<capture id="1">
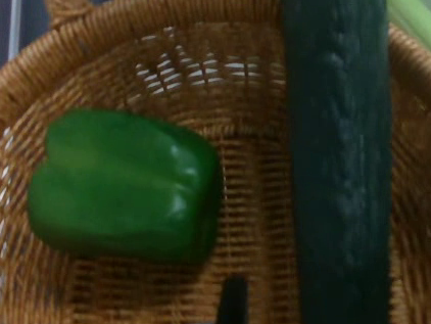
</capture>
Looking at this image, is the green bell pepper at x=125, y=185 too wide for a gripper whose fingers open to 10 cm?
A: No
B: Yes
A
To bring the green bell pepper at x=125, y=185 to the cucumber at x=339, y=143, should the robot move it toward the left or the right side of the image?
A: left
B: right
B
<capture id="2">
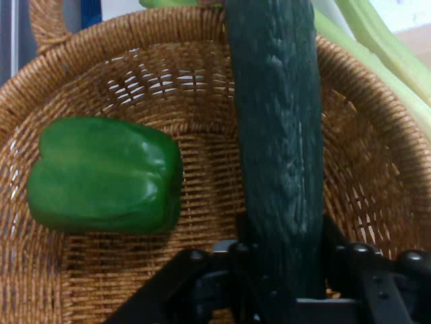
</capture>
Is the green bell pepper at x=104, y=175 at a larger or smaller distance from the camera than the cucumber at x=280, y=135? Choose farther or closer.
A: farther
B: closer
A
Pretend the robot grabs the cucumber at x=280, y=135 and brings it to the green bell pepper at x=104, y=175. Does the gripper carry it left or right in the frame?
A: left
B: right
A
